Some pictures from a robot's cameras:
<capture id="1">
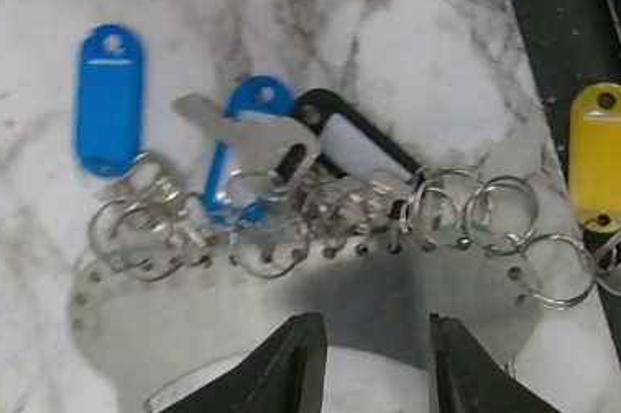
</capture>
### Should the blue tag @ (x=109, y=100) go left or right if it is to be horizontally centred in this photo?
right

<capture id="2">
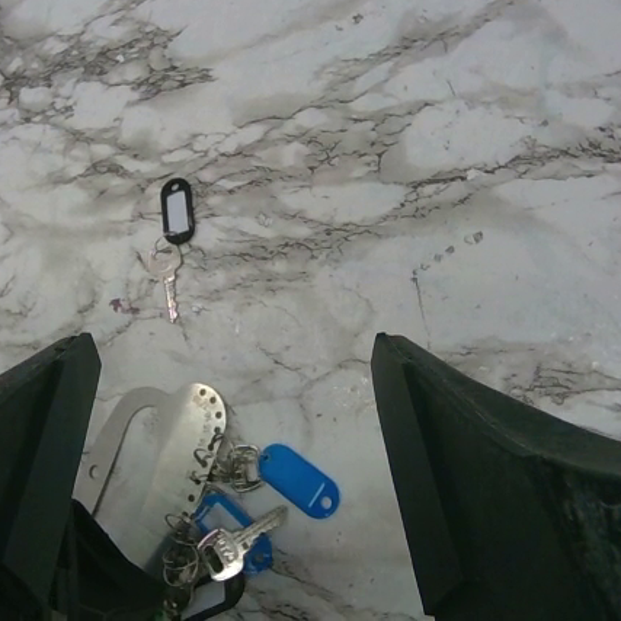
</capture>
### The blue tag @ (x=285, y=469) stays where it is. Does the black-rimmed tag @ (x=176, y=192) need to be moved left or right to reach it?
right

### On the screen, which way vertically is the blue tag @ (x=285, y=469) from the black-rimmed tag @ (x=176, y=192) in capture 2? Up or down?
down

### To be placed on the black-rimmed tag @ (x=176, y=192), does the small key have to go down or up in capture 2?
up

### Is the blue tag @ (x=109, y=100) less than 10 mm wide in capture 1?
no

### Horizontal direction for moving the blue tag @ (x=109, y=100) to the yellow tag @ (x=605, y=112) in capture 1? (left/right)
right

